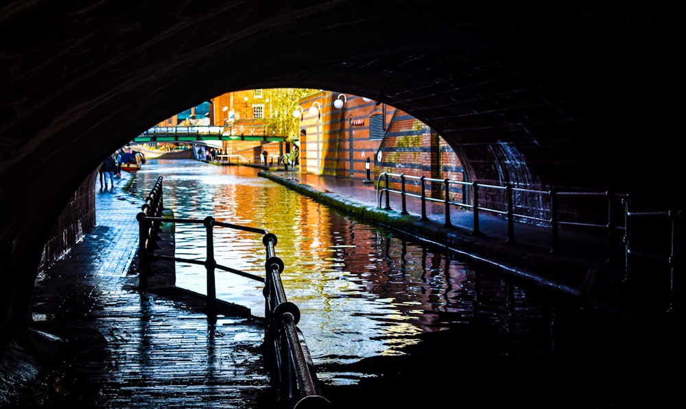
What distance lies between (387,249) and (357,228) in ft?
10.7

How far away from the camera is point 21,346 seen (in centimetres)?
583

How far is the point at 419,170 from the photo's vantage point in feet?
78.8

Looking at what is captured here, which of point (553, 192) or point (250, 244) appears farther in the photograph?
point (250, 244)

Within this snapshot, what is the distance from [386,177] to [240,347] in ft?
39.9

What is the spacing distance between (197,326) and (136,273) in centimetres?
288

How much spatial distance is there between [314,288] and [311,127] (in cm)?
3864

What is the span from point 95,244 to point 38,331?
19.7 ft

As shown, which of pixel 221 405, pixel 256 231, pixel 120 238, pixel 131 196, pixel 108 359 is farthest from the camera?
pixel 131 196

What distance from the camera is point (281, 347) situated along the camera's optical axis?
3396 mm

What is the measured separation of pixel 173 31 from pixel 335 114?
37.3 metres

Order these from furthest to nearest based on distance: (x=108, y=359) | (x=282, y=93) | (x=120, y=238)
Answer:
(x=282, y=93) > (x=120, y=238) > (x=108, y=359)

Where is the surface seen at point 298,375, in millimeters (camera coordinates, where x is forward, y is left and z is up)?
(2564, 142, -539)

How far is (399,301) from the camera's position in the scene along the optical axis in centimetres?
880

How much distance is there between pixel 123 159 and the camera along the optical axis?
52.7 meters

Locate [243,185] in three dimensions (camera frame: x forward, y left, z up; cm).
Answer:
(3372, 411, 80)

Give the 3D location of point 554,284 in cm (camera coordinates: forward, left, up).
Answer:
(965, -251, -95)

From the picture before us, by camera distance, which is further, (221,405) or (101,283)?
(101,283)

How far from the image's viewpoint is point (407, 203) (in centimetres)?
2080

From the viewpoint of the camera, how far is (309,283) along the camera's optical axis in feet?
32.3

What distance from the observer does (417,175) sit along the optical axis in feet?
79.5

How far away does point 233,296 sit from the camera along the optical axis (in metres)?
9.07
